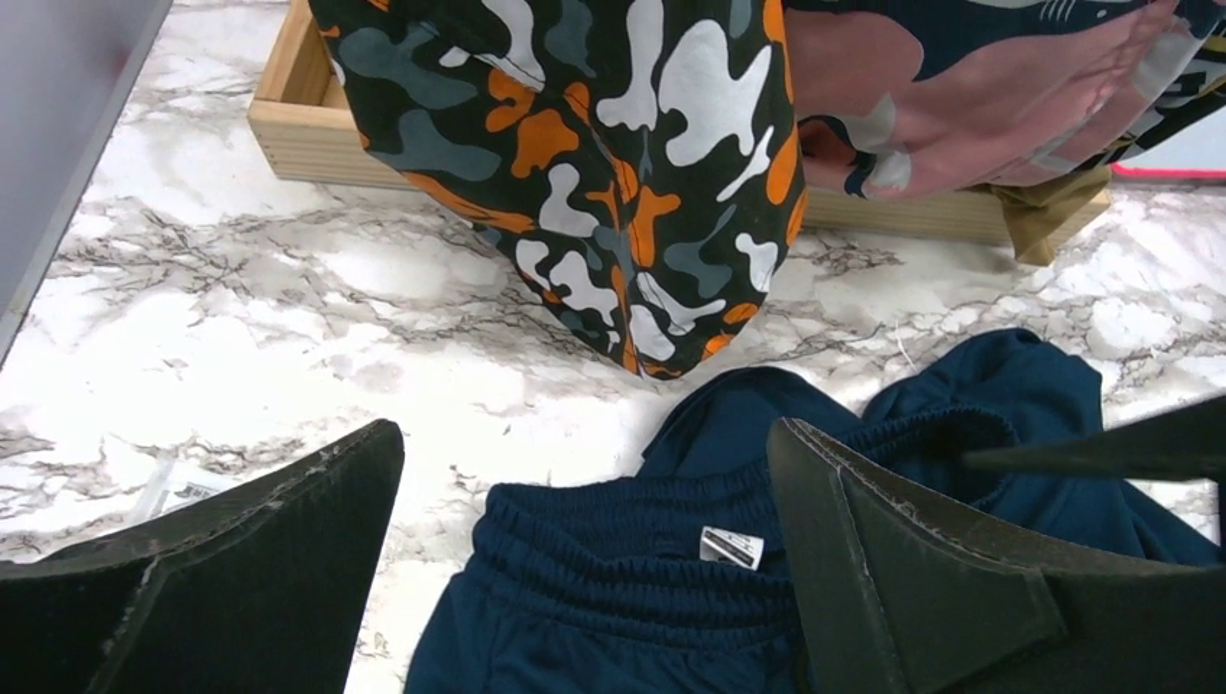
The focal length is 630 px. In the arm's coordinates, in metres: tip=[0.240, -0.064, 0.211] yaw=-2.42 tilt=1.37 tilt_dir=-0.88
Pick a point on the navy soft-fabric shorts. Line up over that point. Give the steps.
Navy soft-fabric shorts: pixel (584, 607)
Going straight down, the gripper lands at: (560, 556)
Error right in the image ≈ 0.013 m
Error up in the image ≈ -0.020 m
Image right, in the arm's axes = (cos(yaw), sin(yaw)) = (cos(-2.42), sin(-2.42)) = (-0.751, -0.661)
Image up, in the arm's axes = (-sin(yaw), cos(yaw)) = (0.661, -0.751)
Move = error right × image right + error up × image up = 0.013 × (-0.751, -0.661) + (-0.020) × (0.661, -0.751) = (-0.023, 0.006) m
Goal = tip + move = (0.240, -0.064) + (-0.023, 0.006) = (0.217, -0.058) m
Distance to move = √((-0.023)² + 0.006²) = 0.024 m
Already lined up (within 0.02 m)? 0.024 ≥ 0.02, so no
